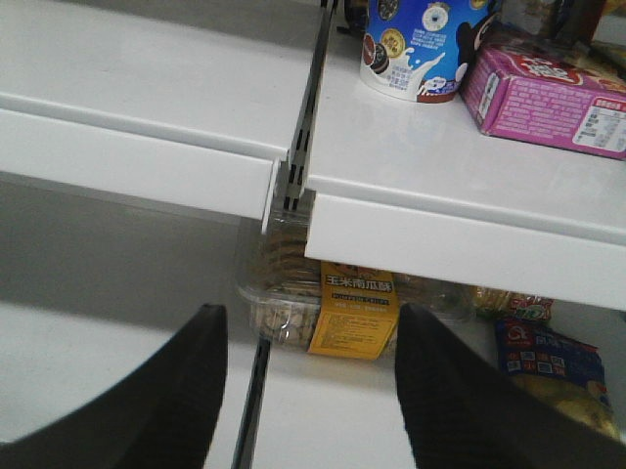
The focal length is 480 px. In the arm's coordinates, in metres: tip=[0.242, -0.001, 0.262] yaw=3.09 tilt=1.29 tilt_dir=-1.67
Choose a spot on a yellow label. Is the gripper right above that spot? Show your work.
Yellow label: at (357, 319)
Where the gripper would land: (309, 358)
Gap right in the picture ≈ 0.087 m
Gap up in the picture ≈ 0.222 m
Picture right, in the arm's axes = (cos(yaw), sin(yaw)) = (cos(3.09), sin(3.09)) = (-0.999, 0.052)
Picture up, in the arm's axes = (-sin(yaw), cos(yaw)) = (-0.052, -0.999)
Move = gap right * picture right + gap up * picture up = 0.087 * (-0.999, 0.052) + 0.222 * (-0.052, -0.999) = (-0.098, -0.217) m
New position = tip + move = (0.242, -0.001) + (-0.098, -0.217) = (0.144, -0.218) m
Length of the move = sqrt((-0.098)^2 + (-0.217)^2) = 0.238 m
Lined up (within 0.02 m)? 0.238 >= 0.02, so no
